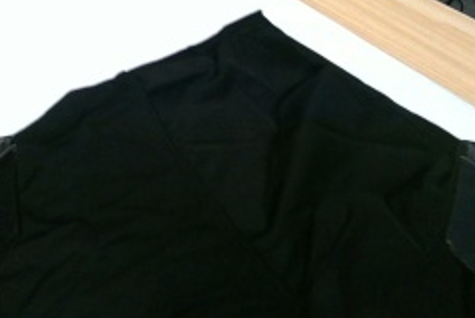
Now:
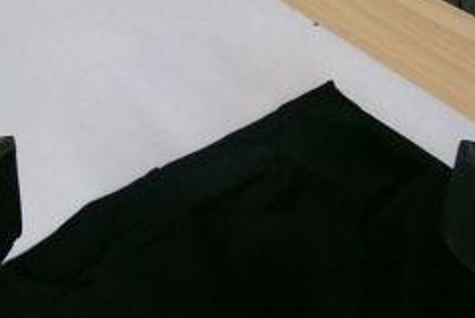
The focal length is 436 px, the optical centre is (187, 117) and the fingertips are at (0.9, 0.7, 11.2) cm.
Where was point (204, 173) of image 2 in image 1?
[159, 71]
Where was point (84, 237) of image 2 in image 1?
[66, 113]
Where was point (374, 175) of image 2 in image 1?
[287, 74]
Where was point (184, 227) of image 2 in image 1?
[142, 105]
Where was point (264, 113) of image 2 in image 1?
[209, 35]
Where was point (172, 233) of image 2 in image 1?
[133, 109]
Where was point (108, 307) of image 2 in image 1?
[84, 157]
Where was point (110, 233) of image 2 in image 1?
[86, 109]
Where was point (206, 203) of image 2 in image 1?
[160, 90]
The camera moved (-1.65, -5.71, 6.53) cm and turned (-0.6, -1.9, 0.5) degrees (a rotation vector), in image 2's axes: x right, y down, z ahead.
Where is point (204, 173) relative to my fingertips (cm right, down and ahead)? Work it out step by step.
Same point in image 1: (159, 71)
Lens distortion: small
Corrected for the turn = (159, 71) rotated by (0.6, 1.9, -0.5) degrees = (173, 67)
Parallax in y = 67 - 173 = -106 px
Pixels from centre = 67 - 117 = -50 px
Depth = (focal length * move down - pixels from centre * move ahead) / parallax = (436 * (-5.71) - (-50) * 6.53) / (-106) = (-2489.56 - (-326.5)) / (-106) = -2163.06 / (-106) = 20.4 cm
Right of the camera = (x - centre x) * depth / focal length = (204 - 187) * 20.4 / 436 = 0.8 cm
Down from the camera = (y - centre y) * depth / focal length = (173 - 117) * 20.4 / 436 = 2.6 cm
From the fingertips = (right, down, depth) - fingertips = (0.8, 2.6, 20.4) - (0.9, 0.7, 11.2) = (-0.1, 1.9, 9.2) cm
Would the fingertips close on that exact spot? no
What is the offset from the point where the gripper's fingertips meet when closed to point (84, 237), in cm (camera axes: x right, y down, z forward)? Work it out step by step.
Same point in image 1: (66, 113)
Lens distortion: small
Corrected for the turn = (66, 113) rotated by (0.6, 1.9, -0.5) degrees = (81, 109)
Parallax in y = 109 - 237 = -128 px
Pixels from centre = 109 - 117 = -8 px
Depth = (focal length * move down - pixels from centre * move ahead) / parallax = (436 * (-5.71) - (-8) * 6.53) / (-128) = (-2489.56 - (-52.24)) / (-128) = -2437.32 / (-128) = 19.0 cm
Right of the camera = (x - centre x) * depth / focal length = (84 - 187) * 19.0 / 436 = -4.5 cm
Down from the camera = (y - centre y) * depth / focal length = (237 - 117) * 19.0 / 436 = 5.2 cm
From the fingertips = (right, down, depth) - fingertips = (-4.5, 5.2, 19.0) - (0.9, 0.7, 11.2) = (-5.4, 4.5, 7.8) cm
Would the fingertips close on that exact spot? no
